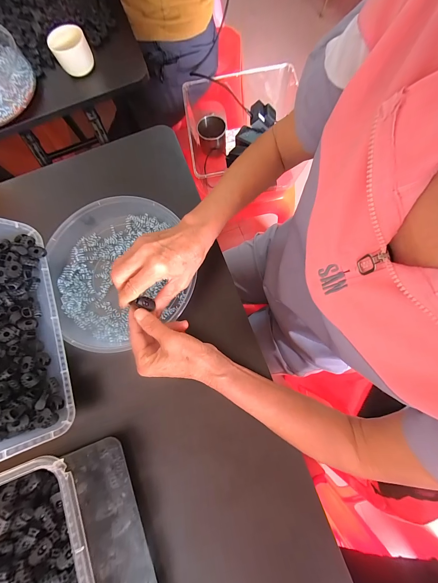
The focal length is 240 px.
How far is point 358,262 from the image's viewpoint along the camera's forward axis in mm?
233

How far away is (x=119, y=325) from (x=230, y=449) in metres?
0.239

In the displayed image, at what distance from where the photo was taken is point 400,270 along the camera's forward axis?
185 millimetres

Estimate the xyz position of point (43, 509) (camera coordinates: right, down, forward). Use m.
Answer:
(-0.191, 0.237, 0.262)

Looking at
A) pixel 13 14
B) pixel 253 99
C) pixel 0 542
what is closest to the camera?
pixel 0 542

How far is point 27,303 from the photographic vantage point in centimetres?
34.6

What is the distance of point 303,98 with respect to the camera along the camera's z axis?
276 millimetres

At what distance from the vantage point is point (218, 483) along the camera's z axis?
322mm

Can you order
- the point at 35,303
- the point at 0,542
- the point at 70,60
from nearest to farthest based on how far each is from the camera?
the point at 0,542, the point at 35,303, the point at 70,60

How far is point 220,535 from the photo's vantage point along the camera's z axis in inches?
12.06

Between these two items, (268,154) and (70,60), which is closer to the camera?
(268,154)

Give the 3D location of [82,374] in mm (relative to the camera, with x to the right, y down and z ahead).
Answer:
(-222, 135, 393)

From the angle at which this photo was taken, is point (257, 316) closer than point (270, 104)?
Yes

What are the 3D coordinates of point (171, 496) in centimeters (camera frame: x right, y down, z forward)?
(-6.5, 28.1, 33.0)

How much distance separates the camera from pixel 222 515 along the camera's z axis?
31.2cm

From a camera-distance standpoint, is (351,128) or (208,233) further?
(208,233)

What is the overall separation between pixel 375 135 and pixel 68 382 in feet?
1.368

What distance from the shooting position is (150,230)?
398mm

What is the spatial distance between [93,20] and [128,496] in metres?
0.880

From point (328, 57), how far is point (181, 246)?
0.226 metres

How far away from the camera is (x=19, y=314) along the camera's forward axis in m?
0.332

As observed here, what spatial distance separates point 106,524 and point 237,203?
0.415 metres

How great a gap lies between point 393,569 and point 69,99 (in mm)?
1139
